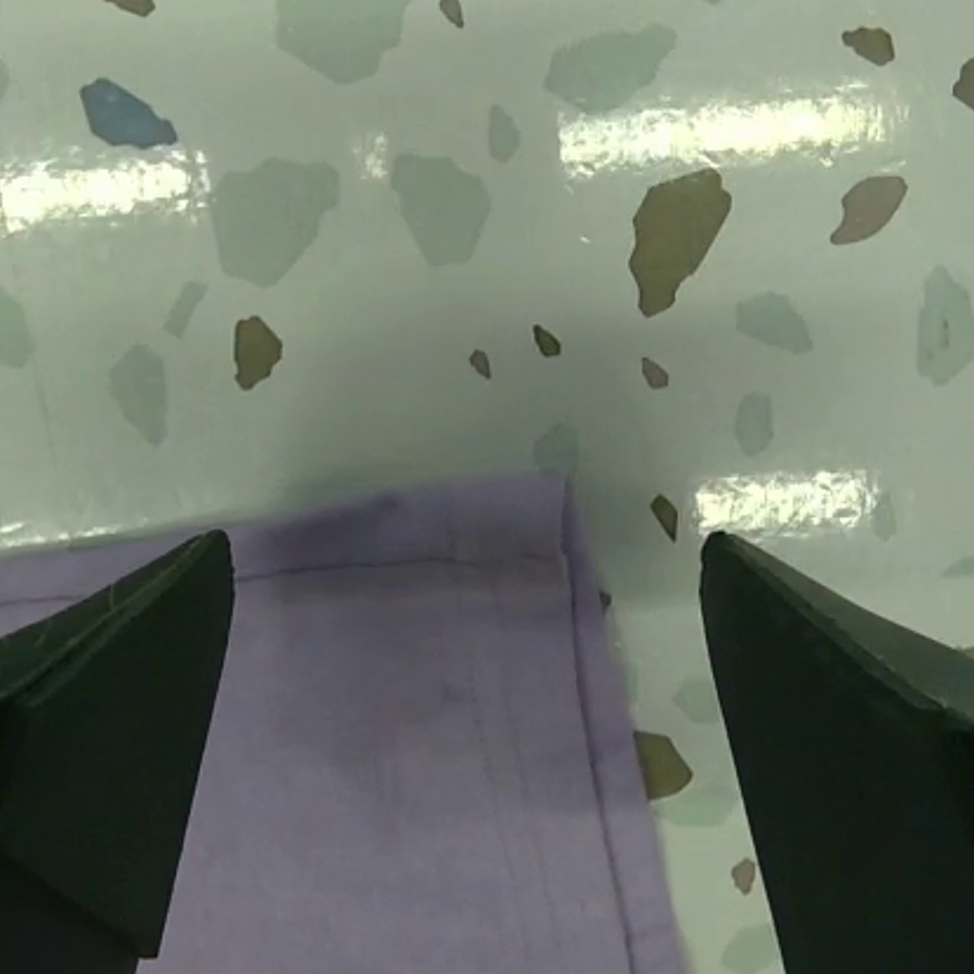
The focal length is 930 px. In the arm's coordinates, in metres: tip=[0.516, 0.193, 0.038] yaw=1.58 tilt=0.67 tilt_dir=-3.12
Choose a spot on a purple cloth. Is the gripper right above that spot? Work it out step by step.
Purple cloth: pixel (424, 822)
Where the gripper would land: (466, 524)
Error right in the picture ~ -0.009 m
Error up in the picture ~ -0.065 m
Picture right, in the arm's axes = (cos(yaw), sin(yaw)) = (cos(1.58), sin(1.58)) = (-0.009, 1.000)
Picture up, in the arm's axes = (-sin(yaw), cos(yaw)) = (-1.000, -0.009)
Move = error right * picture right + error up * picture up = -0.009 * (-0.009, 1.000) + (-0.065) * (-1.000, -0.009) = (0.065, -0.008) m
Target = tip + move = (0.516, 0.193) + (0.065, -0.008) = (0.581, 0.185) m
Distance to move = sqrt(0.065**2 + (-0.008)**2) = 0.065 m
Lined up (within 0.02 m)? 0.065 >= 0.02, so no
